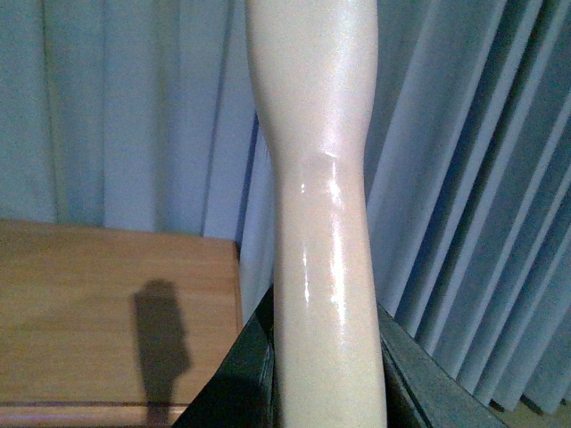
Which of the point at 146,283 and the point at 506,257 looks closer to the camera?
the point at 146,283

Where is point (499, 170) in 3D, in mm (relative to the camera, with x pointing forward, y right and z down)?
(700, 424, -94)

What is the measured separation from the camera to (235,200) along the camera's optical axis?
70.7cm

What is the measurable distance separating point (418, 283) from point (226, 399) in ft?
2.732

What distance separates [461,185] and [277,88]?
2.333ft

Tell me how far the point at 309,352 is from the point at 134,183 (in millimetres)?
662

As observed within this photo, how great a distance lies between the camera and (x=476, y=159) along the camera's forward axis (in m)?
0.688

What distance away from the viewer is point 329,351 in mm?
68

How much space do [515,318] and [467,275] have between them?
6.94 inches

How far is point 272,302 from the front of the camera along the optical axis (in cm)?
8.6

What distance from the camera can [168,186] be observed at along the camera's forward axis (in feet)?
2.270

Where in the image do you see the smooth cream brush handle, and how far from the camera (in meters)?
(318, 177), 0.081 meters

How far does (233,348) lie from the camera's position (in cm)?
7.2

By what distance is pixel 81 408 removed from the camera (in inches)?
14.17

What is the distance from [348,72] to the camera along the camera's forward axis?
3.48 inches

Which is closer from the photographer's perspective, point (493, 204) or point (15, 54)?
point (15, 54)

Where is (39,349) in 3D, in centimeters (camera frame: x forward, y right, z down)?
(41.2, -28.8, 15.4)

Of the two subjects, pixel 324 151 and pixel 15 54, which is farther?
pixel 15 54
